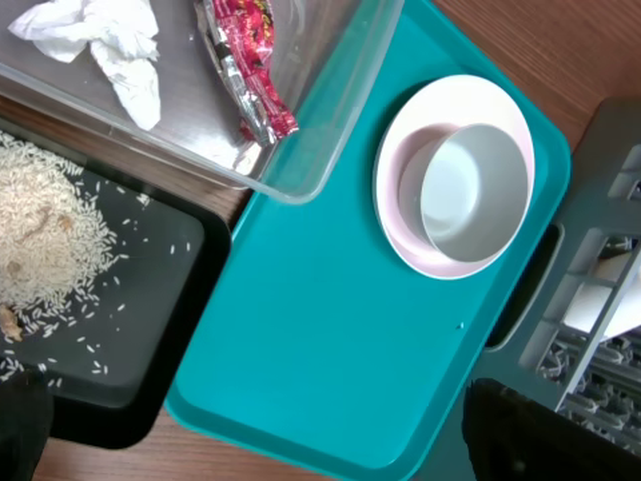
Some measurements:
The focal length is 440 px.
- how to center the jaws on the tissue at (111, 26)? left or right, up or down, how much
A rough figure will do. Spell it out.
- left by eighty-eight millimetres, up by seventy-five millimetres
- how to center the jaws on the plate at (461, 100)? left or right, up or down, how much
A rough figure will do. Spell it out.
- right by one hundred eighty-four millimetres, up by fourteen millimetres
